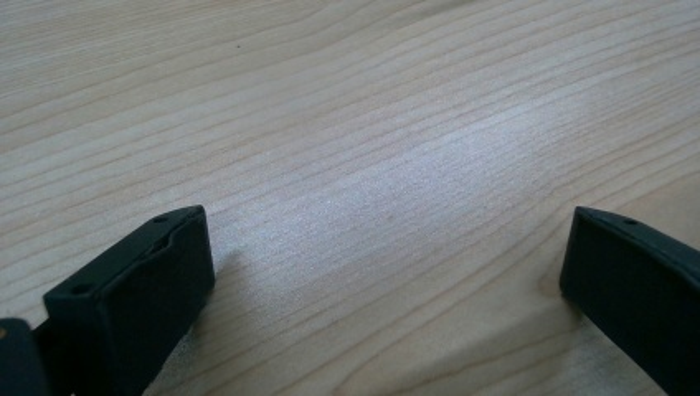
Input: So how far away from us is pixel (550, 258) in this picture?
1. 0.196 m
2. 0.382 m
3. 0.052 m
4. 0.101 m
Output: 4
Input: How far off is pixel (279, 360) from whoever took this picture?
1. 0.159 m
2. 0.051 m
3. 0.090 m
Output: 3
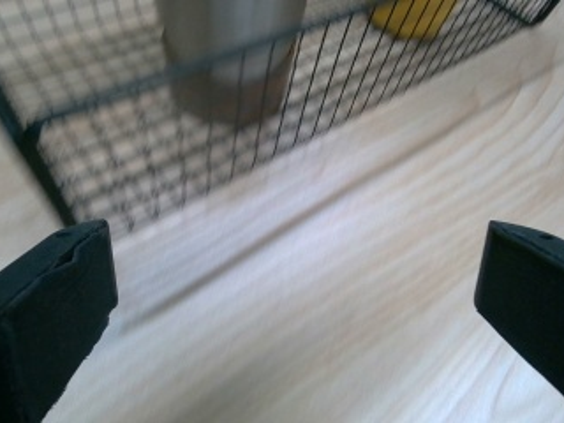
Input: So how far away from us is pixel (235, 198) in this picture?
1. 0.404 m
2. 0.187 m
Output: 2
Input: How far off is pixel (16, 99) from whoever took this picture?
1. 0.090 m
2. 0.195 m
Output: 2
